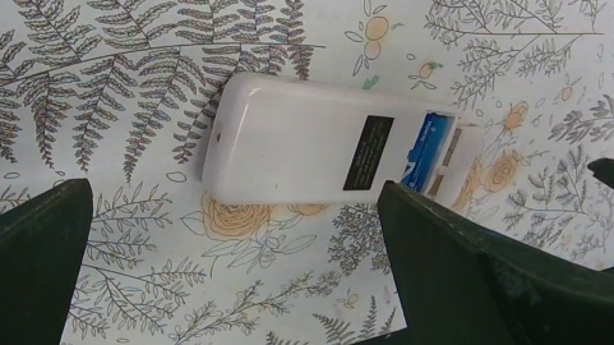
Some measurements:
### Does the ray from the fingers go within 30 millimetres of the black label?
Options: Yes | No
No

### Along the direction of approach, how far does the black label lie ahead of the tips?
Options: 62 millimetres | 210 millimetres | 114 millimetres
62 millimetres

